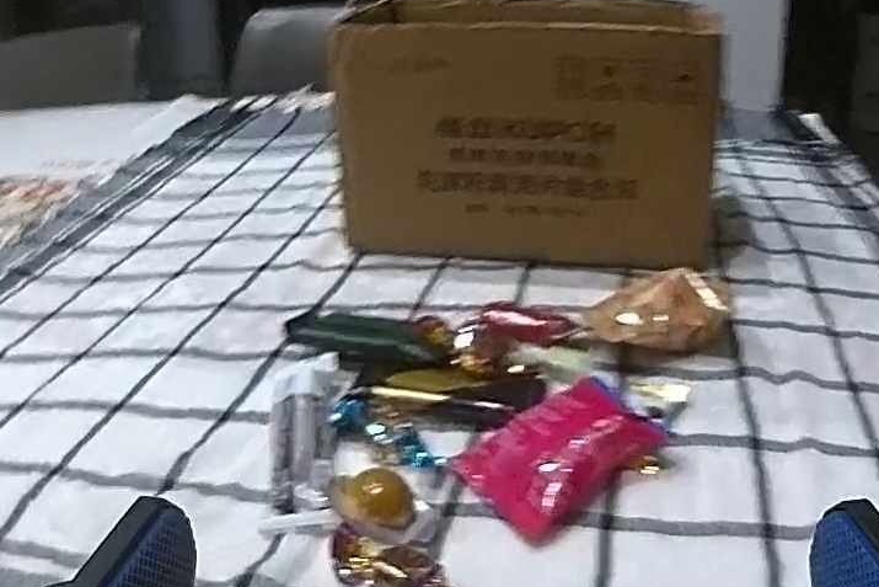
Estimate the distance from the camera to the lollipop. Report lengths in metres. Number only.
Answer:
0.271
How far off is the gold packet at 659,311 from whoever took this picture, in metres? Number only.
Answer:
0.365
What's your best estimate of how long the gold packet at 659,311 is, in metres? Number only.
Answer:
0.072
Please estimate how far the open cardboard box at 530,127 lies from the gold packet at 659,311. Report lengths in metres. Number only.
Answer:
0.136
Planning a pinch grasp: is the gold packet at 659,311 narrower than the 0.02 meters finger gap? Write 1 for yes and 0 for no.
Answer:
0
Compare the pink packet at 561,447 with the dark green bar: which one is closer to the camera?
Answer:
pink packet
